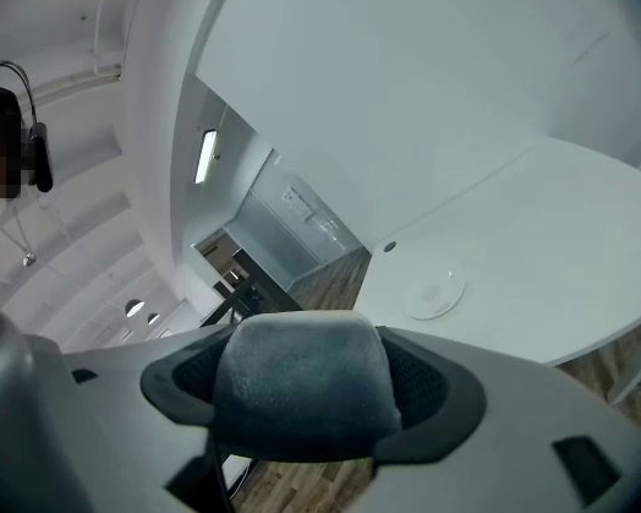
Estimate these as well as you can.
The z-distance from the camera to the spot at pixel (x=333, y=274) is 3.6m.
The z-distance from the camera to the spot at pixel (x=197, y=312) is 4.9m.
The z-distance from the camera to the spot at pixel (x=184, y=175) is 1.4m.
The z-distance from the camera to the spot at pixel (x=350, y=70) is 0.5m.
The z-distance from the camera to the spot at pixel (x=138, y=244) is 3.7m.
The z-distance from the camera to the spot at pixel (x=378, y=222) is 0.8m.
The range from the camera to the spot at pixel (x=377, y=271) is 0.7m.
Straight-line distance, the spot at pixel (x=350, y=70) to the spot at pixel (x=138, y=244): 6.0m.
